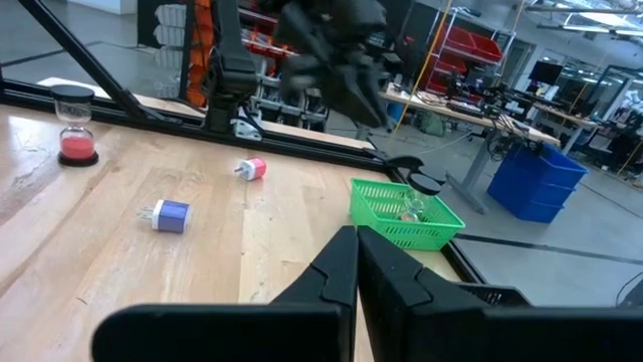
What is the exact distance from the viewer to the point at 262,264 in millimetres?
376

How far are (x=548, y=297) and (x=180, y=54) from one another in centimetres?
295.9

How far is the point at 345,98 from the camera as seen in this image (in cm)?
38.0

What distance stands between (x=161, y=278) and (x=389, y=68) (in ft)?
1.201

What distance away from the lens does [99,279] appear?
300 mm

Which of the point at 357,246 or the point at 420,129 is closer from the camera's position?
the point at 357,246

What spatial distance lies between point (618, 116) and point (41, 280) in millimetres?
6412

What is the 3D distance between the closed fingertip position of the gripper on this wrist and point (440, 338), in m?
0.064

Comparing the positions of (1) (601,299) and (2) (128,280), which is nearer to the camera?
(2) (128,280)

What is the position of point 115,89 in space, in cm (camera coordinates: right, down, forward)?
(-35.7, -15.9, 55.2)

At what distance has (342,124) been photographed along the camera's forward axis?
3474 mm

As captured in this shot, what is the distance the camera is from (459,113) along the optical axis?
8.016ft

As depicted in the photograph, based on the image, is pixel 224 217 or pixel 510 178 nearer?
pixel 224 217

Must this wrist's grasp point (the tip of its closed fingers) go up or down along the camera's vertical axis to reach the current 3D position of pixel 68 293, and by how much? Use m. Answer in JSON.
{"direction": "down", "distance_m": 0.078}

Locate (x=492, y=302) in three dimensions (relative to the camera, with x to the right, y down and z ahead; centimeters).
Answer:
(19.4, 13.6, 36.7)

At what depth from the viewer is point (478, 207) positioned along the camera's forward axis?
2.839 m

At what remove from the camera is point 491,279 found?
197.7 cm

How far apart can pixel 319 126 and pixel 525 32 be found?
13.252 feet

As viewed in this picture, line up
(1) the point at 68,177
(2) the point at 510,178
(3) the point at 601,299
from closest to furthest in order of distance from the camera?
(1) the point at 68,177, (3) the point at 601,299, (2) the point at 510,178

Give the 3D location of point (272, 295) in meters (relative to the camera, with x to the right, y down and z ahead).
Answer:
(-0.053, 0.119, 0.342)

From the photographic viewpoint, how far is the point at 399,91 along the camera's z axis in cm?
241.3

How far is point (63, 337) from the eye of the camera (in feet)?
0.815

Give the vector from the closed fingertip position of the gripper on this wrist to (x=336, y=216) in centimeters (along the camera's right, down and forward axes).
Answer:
(1.0, 3.5, 40.3)

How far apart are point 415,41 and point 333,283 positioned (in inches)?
165.64

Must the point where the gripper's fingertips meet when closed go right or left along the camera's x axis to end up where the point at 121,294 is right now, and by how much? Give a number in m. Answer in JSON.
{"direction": "left", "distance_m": 0.195}

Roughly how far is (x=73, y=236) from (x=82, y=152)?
0.161 meters

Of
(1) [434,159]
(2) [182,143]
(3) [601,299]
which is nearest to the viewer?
(2) [182,143]
